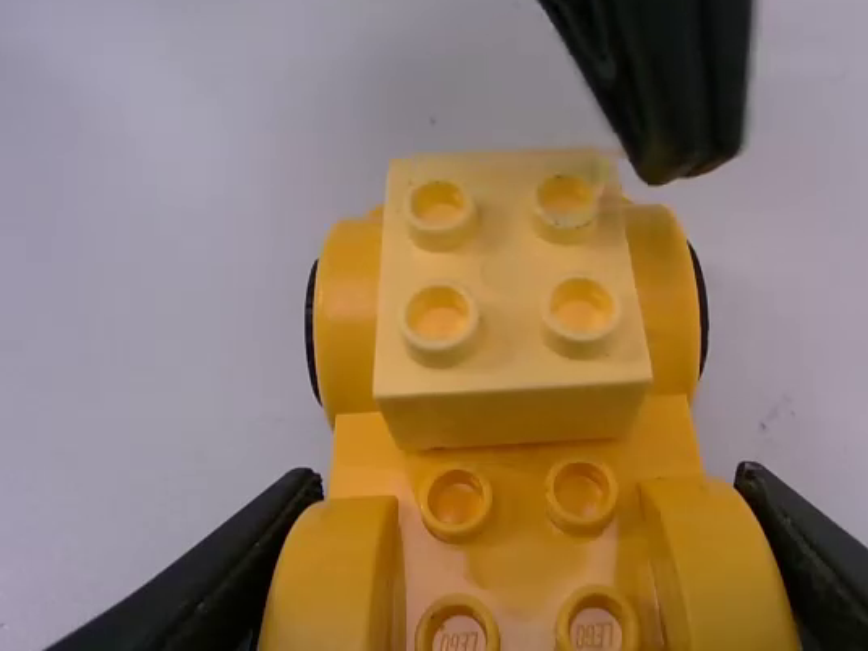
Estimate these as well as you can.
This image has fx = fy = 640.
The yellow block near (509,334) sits 3.4 centimeters from the gripper's fingertips.
